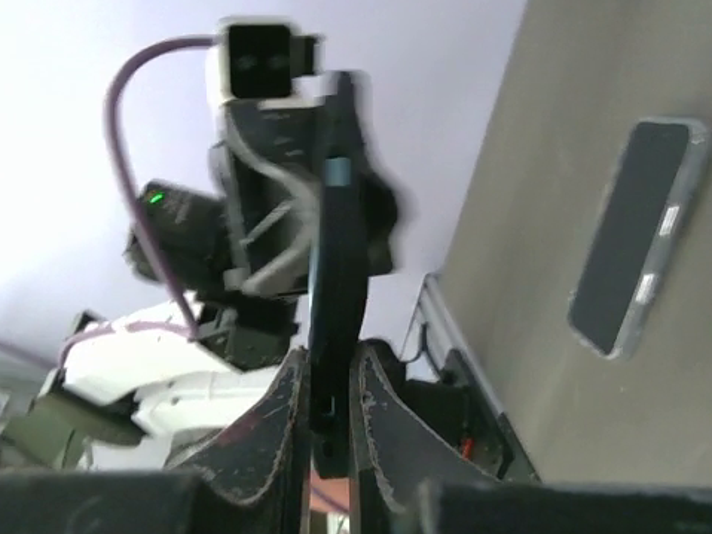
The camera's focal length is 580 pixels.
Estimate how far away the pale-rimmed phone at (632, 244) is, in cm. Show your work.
Real size ≈ 14.9 cm
Edge pixels: (593, 348), (681, 117)
Size in pixels = √((681 - 593)² + (348 - 117)²) = 247 px
Distance = focal length × real size / size in pixels = 580 × 14.9 / 247 = 35.0 cm
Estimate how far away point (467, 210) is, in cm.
74.4
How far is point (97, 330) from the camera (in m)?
0.524
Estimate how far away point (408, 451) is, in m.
0.083
